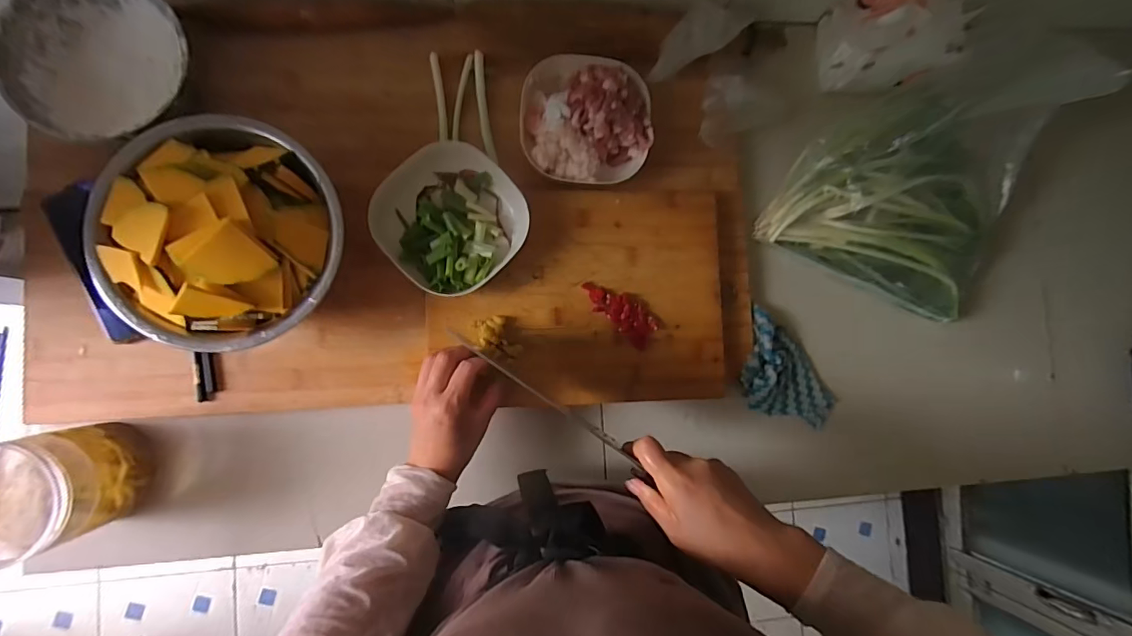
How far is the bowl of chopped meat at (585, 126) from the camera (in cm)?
54.1
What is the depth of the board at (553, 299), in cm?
53.6
